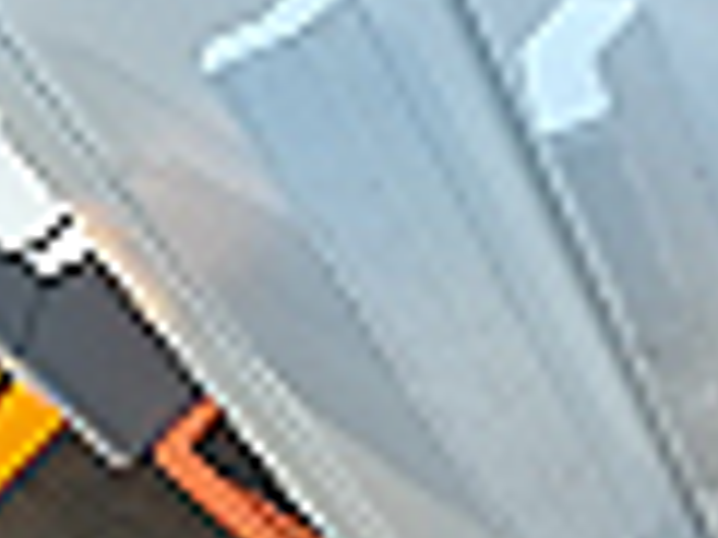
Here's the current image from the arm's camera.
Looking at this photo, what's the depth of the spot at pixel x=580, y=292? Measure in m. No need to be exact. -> 0.25 metres.
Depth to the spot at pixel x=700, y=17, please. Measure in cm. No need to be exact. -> 17 centimetres.
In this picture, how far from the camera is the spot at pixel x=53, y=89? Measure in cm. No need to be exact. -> 44 centimetres.
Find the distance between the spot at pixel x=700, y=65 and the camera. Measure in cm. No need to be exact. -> 18 centimetres.
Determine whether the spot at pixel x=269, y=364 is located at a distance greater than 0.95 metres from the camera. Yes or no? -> No.
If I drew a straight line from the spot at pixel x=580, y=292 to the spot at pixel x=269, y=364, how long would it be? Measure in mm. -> 296 millimetres.
